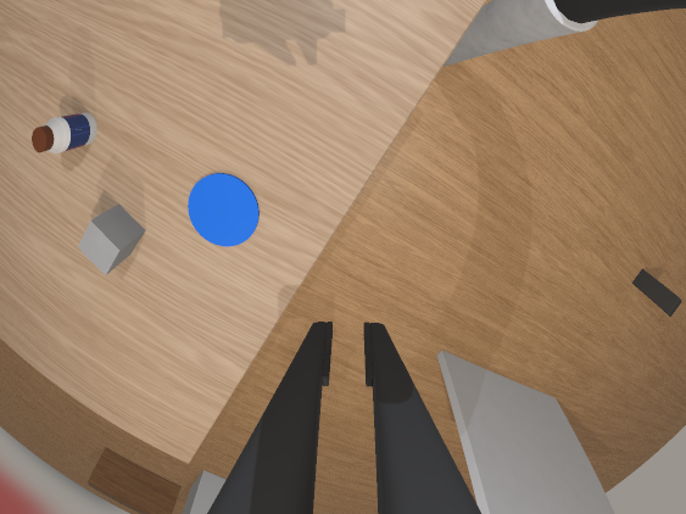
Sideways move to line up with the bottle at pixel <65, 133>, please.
left 33.6 cm

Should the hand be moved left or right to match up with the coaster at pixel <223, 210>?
left

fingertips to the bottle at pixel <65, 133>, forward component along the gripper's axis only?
22.1 cm

